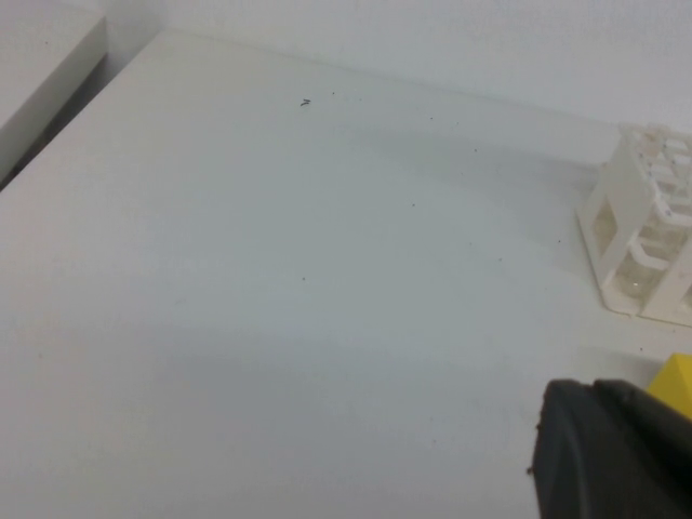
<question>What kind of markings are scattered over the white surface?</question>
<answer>Small dark specks</answer>
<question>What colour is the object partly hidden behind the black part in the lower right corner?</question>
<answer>Yellow</answer>
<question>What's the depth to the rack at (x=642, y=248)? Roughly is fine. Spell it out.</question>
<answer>Forty centimetres</answer>
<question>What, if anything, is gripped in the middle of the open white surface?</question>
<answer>Nothing</answer>
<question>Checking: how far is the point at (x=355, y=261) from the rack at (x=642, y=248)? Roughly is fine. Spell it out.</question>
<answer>Seventeen centimetres</answer>
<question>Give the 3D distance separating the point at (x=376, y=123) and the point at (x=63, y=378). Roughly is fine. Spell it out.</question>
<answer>Thirty-five centimetres</answer>
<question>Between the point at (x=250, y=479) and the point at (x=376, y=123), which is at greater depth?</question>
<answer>The point at (x=376, y=123)</answer>
